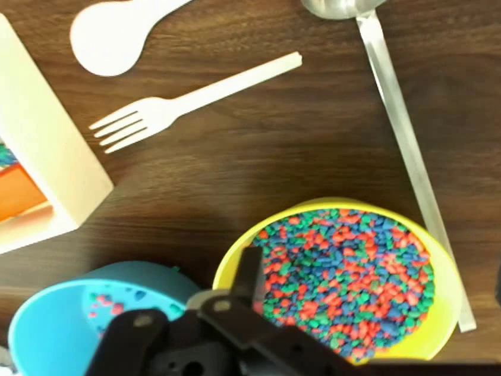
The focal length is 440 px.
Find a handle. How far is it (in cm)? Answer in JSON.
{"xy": [216, 91], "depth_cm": 29.4}
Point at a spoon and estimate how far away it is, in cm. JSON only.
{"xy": [369, 27], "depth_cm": 27.3}
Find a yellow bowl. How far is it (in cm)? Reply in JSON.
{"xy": [420, 345], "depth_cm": 33.2}
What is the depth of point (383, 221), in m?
0.305
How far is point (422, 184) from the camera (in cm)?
32.8
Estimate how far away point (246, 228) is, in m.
0.358
